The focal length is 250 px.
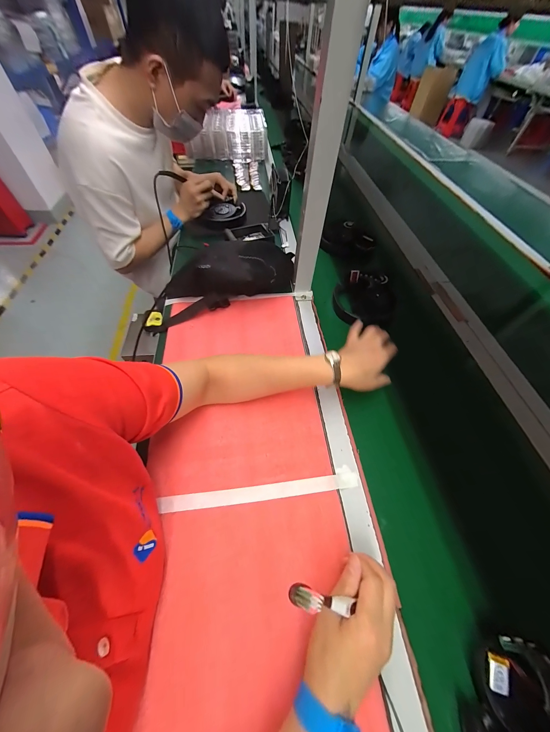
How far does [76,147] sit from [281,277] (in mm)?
538

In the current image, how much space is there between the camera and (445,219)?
178.1 cm

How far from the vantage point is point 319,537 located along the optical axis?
320 mm

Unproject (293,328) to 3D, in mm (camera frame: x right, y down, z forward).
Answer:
(42, -84, 546)

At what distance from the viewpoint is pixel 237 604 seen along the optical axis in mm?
284

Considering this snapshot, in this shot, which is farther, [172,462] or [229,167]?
[229,167]

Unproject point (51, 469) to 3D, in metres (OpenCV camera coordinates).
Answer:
(-0.162, 0.075, 0.179)

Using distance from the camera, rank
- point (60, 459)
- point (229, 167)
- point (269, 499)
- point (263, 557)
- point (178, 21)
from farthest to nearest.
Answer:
1. point (229, 167)
2. point (178, 21)
3. point (269, 499)
4. point (263, 557)
5. point (60, 459)

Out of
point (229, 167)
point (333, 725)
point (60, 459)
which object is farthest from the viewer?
point (229, 167)

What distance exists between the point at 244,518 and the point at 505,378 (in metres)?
0.551

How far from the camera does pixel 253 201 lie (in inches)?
36.56

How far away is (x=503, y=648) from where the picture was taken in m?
0.266

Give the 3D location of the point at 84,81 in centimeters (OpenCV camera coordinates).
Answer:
(-43.3, -64.8, 56.1)

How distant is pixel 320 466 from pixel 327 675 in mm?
197

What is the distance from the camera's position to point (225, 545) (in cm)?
31.2

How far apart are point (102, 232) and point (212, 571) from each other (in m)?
0.798

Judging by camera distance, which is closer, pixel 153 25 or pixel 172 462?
pixel 172 462

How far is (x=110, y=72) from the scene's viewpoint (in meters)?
0.571

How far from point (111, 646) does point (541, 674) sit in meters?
0.427

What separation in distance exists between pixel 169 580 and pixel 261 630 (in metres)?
0.117

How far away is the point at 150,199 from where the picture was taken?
0.694 metres

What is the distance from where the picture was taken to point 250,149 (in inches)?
42.23

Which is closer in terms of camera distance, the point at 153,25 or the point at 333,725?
the point at 333,725
